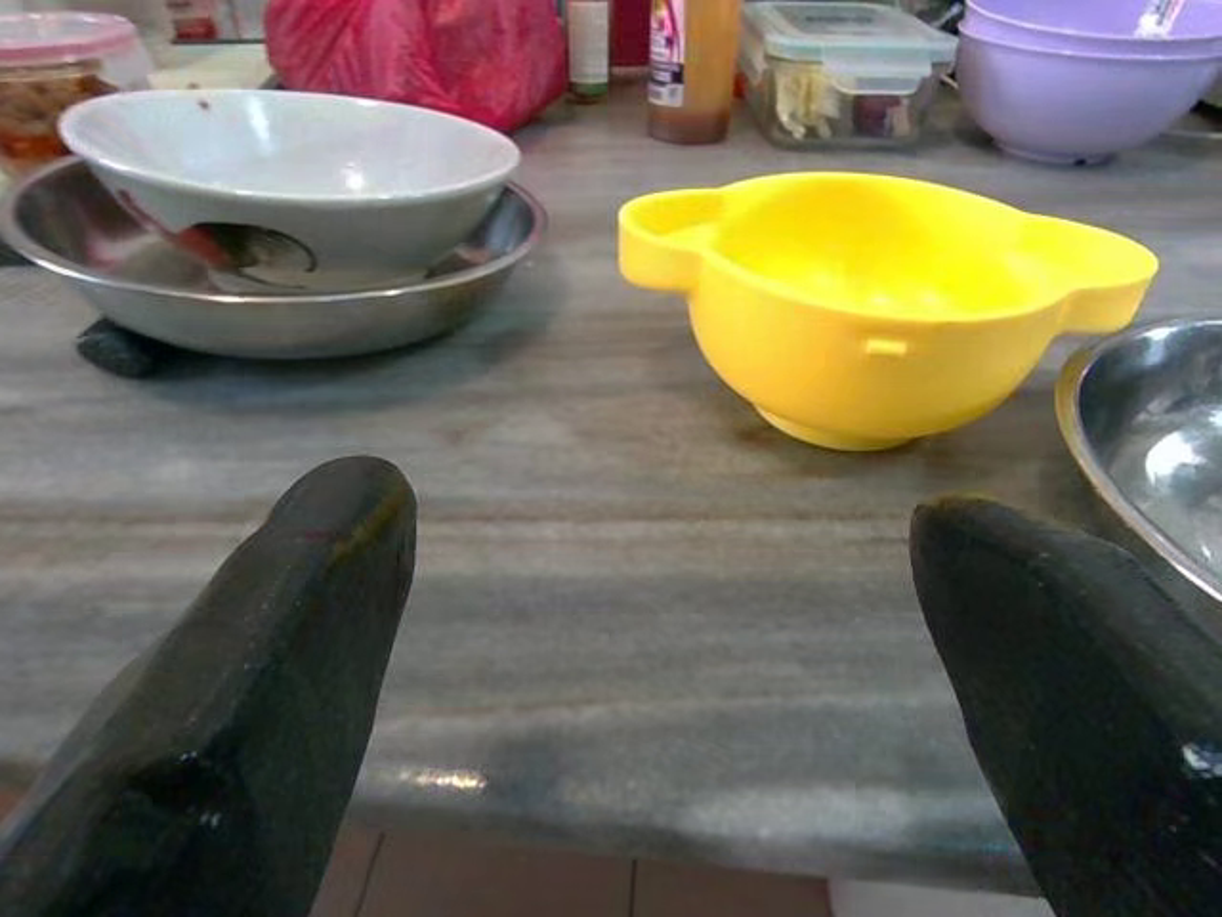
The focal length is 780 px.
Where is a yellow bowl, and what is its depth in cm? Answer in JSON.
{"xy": [957, 297], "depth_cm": 25.6}
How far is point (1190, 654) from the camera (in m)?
0.062
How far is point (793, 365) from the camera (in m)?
0.212
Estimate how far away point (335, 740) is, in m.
0.072
